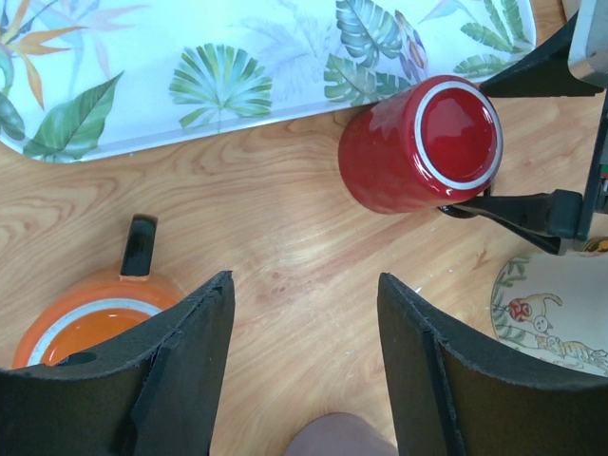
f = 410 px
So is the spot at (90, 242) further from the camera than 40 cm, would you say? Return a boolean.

false

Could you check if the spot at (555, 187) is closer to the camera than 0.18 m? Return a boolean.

false

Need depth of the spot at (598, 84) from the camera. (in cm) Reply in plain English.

From the viewpoint of this photo, the spot at (598, 84) is 15.9 cm away.

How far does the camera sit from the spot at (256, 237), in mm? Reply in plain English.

The camera is separated from the spot at (256, 237) by 297 mm.

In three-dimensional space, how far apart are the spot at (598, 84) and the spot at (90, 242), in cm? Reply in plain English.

Measured in 3D, the distance from the spot at (598, 84) to the spot at (90, 242) is 27.6 cm.

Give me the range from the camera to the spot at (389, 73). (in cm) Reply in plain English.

Measured from the camera, the spot at (389, 73) is 33.7 cm away.

